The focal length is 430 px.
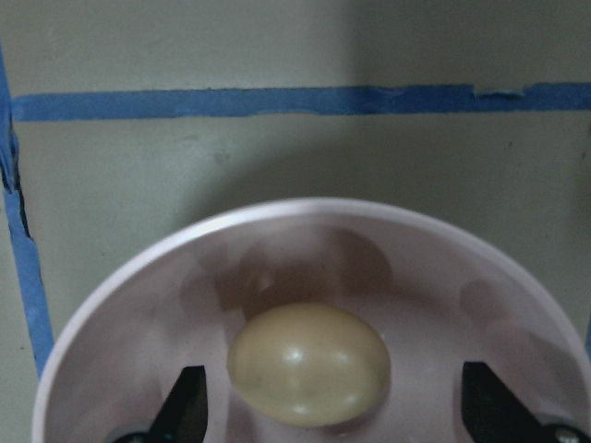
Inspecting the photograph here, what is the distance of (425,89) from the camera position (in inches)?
6.17

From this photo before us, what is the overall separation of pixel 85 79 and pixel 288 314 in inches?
4.39

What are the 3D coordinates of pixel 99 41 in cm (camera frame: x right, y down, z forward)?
(-7.0, -6.4, 15.1)

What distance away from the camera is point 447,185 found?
166 mm

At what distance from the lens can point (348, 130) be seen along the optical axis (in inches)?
6.31

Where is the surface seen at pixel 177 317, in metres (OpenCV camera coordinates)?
(-0.044, 0.035, 0.158)

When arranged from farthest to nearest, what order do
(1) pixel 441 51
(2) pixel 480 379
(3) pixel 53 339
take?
(3) pixel 53 339 > (1) pixel 441 51 > (2) pixel 480 379

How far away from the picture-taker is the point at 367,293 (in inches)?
6.63

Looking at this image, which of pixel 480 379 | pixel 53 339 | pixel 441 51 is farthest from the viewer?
pixel 53 339

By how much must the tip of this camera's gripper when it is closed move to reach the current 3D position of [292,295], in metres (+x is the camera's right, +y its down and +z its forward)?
(-0.015, -0.029, 0.010)

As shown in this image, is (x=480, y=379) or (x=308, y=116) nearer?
(x=480, y=379)

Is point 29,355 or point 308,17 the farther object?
point 29,355

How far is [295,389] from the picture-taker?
142 mm

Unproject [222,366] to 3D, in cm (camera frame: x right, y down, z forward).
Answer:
(-3.1, 5.8, 17.3)

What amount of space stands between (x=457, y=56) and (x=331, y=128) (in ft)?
0.168

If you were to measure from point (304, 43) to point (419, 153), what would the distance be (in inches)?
2.31

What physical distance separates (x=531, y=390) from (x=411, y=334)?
0.047 metres

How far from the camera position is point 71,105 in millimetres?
157

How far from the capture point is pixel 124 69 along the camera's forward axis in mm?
154

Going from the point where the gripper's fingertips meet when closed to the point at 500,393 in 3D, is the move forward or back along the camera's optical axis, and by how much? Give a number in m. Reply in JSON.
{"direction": "back", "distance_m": 0.037}

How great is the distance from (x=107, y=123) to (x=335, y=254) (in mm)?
98

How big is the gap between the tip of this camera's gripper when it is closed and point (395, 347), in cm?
3.0

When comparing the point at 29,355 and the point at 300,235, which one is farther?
the point at 29,355

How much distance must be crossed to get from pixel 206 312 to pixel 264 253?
0.107 feet

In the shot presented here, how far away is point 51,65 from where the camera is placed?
15.3cm

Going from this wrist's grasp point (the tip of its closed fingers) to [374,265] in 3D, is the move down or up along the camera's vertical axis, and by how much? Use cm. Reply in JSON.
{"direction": "up", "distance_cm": 4.2}

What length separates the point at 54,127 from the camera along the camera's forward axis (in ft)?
0.521
